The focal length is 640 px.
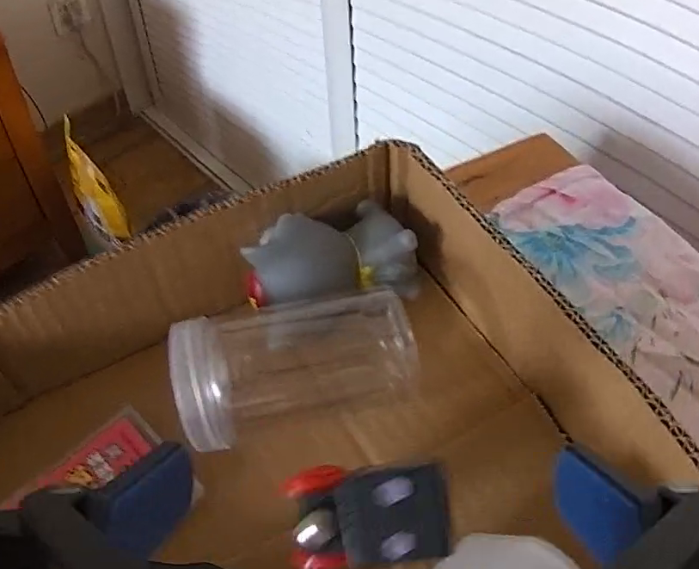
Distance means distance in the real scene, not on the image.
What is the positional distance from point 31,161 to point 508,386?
931 millimetres

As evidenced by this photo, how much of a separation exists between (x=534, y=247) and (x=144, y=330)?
0.20 metres

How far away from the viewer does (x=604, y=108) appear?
462 mm

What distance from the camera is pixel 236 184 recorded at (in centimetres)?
123.2

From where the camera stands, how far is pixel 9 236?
0.99 metres

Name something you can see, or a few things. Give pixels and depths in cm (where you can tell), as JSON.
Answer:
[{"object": "grey rubber toy", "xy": [327, 261], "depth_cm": 26.6}, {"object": "clear plastic jar", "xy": [297, 368]}, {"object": "red card pack", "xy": [99, 463]}, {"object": "cardboard box", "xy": [589, 317]}]

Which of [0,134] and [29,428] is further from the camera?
[0,134]

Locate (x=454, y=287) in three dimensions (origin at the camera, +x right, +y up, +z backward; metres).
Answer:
(0.048, -0.001, -0.294)

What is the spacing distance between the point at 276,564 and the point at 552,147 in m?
0.31

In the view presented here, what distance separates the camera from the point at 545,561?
0.15 m

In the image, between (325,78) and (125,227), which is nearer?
(325,78)

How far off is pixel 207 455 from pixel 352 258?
0.10 metres

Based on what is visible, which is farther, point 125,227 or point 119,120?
point 119,120

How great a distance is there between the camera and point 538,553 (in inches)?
6.18

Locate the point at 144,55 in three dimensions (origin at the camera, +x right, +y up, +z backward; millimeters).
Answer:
(-462, 512, -1319)

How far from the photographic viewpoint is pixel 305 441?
257 mm

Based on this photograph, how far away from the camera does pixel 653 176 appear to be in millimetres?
459

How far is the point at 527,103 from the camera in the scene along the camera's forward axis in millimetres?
528
